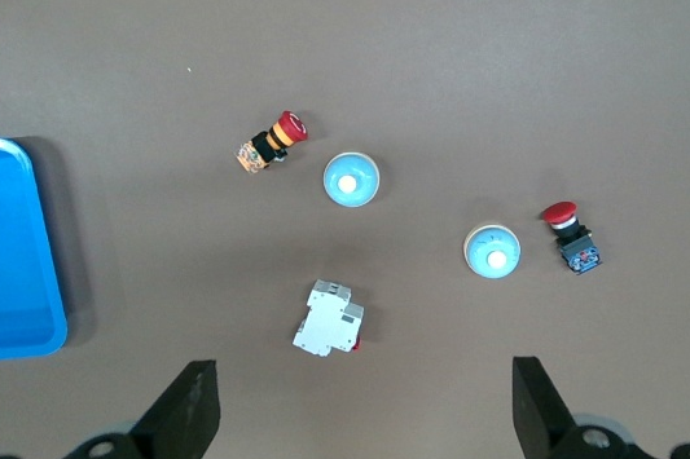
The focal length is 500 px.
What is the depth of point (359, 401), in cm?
63.2
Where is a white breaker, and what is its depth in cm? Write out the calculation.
Pixel: (329, 320)
Edges: (319, 356), (344, 287)
Span in pixels = √((344 − 319)² + (356 − 287)²) = 73 px
Actual span ≈ 8.5 cm
Depth = focal length × actual span ÷ span in pixels = 500 × 8.5 ÷ 73 = 58.2 cm
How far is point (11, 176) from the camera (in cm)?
59.0
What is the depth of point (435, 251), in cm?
59.7
